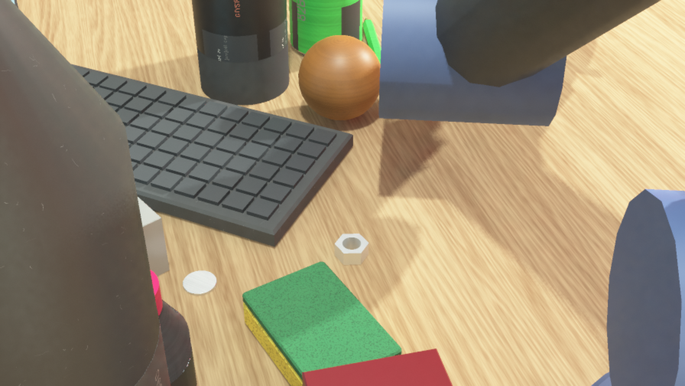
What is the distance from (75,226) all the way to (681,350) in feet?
0.677

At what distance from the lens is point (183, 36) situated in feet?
2.661

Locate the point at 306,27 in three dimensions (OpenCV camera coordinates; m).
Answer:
(-0.031, -0.145, 0.758)

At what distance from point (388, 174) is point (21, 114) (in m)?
0.434

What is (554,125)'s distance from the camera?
692 millimetres

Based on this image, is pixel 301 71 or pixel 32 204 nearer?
pixel 32 204

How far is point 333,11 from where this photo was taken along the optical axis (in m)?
0.745

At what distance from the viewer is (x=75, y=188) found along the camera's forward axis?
22.9 cm

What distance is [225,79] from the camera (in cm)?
70.0

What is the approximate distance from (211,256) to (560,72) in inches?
9.81

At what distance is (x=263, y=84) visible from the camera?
70.7 centimetres

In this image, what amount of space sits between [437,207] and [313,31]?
233 mm

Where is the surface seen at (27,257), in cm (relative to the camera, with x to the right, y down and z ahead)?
(-8.2, 1.7, 22.4)

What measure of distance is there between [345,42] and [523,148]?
0.522 ft

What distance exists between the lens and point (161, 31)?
81.9cm

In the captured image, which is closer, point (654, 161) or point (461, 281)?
point (461, 281)

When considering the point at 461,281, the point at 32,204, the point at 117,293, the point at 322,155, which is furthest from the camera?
the point at 322,155

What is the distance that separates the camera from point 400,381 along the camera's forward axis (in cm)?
42.0

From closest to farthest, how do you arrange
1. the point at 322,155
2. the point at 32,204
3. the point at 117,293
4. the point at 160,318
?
1. the point at 32,204
2. the point at 117,293
3. the point at 160,318
4. the point at 322,155

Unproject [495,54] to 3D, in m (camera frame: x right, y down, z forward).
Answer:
(0.086, -0.078, 0.485)

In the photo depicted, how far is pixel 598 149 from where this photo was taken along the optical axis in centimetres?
66.5
